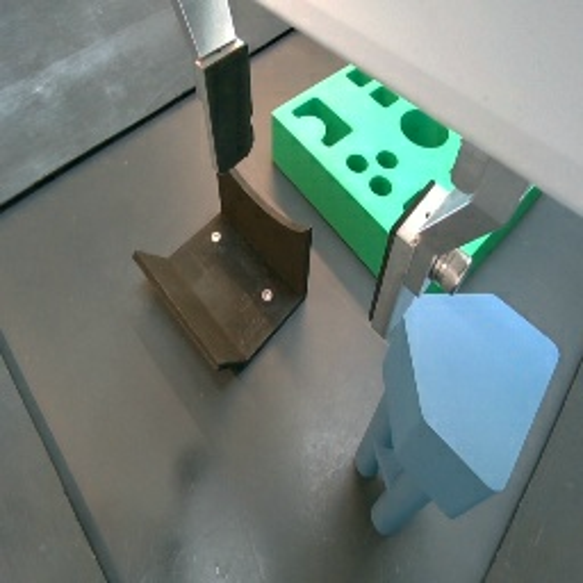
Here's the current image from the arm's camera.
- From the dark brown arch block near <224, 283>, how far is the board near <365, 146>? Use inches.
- 7.1 inches
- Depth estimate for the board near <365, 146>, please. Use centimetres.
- 36.7 centimetres
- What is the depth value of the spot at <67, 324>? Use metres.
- 0.325 metres
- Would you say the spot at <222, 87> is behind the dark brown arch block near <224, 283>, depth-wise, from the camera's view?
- nope
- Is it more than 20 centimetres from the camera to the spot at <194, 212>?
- yep
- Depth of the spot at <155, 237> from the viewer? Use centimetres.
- 37.3 centimetres
